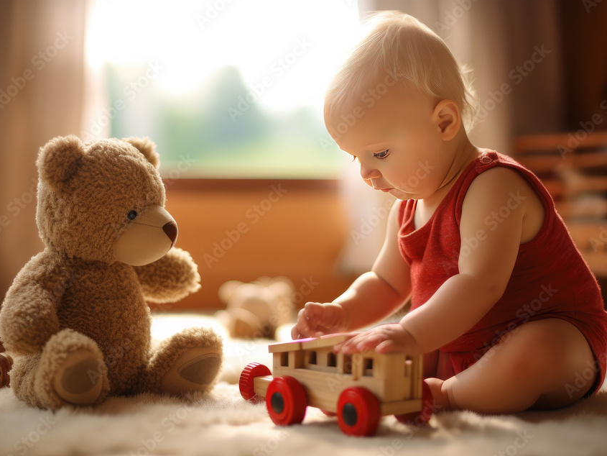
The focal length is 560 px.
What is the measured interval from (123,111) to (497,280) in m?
1.80

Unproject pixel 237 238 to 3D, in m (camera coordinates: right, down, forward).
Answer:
(-0.25, 0.04, 2.12)

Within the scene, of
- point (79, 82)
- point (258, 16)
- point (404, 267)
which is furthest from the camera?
point (258, 16)

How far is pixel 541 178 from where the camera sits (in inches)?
81.4

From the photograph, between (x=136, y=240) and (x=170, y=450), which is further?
(x=136, y=240)

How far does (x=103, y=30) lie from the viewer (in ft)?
6.70

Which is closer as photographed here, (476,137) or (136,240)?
(136,240)

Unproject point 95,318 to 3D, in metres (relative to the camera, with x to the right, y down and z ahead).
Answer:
(-0.28, 0.12, 0.76)

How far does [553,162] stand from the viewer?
1.99 m

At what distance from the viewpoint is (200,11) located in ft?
7.18

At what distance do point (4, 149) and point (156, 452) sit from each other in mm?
1592

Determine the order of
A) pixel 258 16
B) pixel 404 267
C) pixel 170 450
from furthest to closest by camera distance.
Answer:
1. pixel 258 16
2. pixel 404 267
3. pixel 170 450

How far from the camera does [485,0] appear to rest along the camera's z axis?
2.10 metres

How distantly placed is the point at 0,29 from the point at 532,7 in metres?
1.95

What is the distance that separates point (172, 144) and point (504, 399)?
1.84m

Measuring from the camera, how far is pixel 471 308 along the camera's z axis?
25.9 inches

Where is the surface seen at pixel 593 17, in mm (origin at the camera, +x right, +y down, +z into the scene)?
(1238, -896, 2352)

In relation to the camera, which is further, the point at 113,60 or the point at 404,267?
the point at 113,60

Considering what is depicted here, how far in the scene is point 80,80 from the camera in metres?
1.88

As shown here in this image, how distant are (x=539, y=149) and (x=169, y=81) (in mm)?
1458

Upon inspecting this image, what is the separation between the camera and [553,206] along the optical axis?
778 mm

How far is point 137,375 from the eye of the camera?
0.80 m

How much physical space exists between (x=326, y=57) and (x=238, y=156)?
534mm
